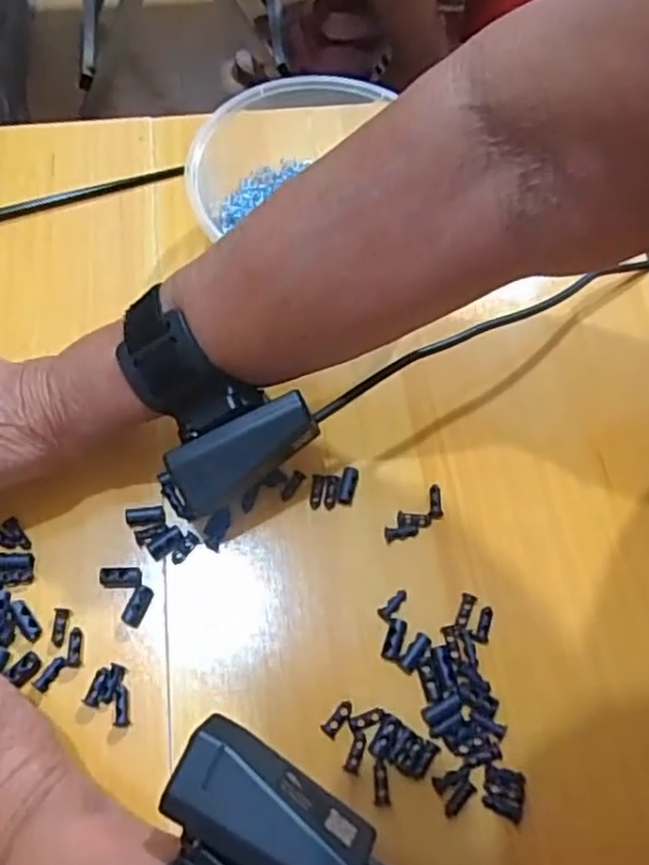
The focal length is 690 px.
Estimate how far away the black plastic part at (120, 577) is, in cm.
32.9
